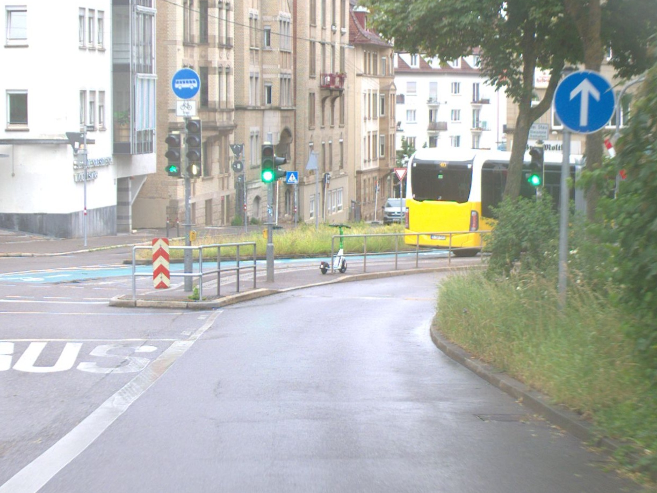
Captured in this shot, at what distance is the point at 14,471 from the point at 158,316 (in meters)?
16.4

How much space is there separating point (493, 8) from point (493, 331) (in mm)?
8418

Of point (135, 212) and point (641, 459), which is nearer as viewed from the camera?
point (641, 459)

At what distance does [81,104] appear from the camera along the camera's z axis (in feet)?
232

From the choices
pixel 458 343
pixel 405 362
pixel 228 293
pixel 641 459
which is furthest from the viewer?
pixel 228 293

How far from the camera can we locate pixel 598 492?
1061 cm

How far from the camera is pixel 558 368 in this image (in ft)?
51.1

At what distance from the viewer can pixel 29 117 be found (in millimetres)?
76946

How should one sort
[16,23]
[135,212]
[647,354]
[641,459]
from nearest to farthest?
[641,459], [647,354], [16,23], [135,212]

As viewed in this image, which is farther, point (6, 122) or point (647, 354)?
point (6, 122)

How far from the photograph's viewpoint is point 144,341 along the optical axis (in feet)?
75.4

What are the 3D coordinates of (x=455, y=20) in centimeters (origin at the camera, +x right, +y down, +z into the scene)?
(193, -340, 2798)

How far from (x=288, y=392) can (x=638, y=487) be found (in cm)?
632

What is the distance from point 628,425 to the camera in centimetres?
1295

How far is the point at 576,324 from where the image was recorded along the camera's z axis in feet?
53.3

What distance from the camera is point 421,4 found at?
1136 inches

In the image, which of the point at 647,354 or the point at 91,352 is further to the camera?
the point at 91,352

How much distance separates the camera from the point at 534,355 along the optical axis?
17278 mm

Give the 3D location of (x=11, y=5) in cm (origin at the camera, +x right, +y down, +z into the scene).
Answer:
(-1226, -928, 7101)

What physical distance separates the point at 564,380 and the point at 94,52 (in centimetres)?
5807

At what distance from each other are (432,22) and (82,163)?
4389cm

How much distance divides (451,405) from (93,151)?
57195mm

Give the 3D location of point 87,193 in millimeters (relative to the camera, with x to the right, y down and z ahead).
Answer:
(-9361, -2025, 71467)
